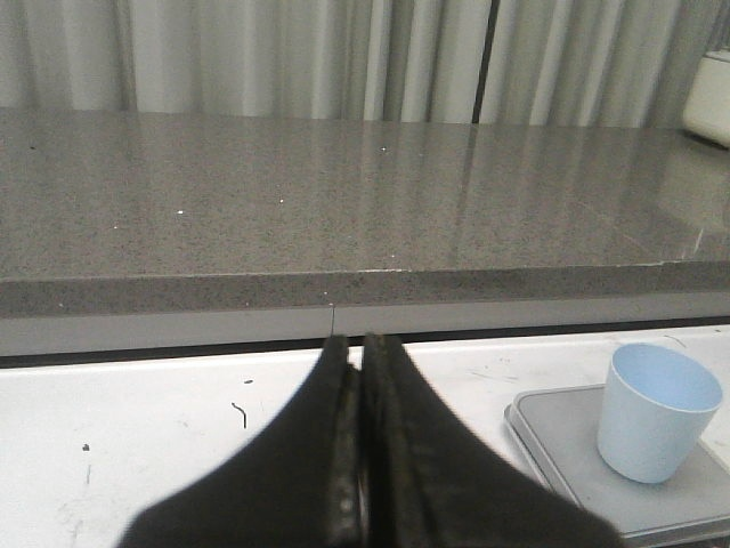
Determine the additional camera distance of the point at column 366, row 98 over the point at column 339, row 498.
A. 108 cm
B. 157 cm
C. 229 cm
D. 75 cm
A
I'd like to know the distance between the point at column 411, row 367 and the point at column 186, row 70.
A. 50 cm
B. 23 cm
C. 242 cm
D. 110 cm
D
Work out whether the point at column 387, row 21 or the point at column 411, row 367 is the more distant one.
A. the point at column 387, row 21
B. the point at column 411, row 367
A
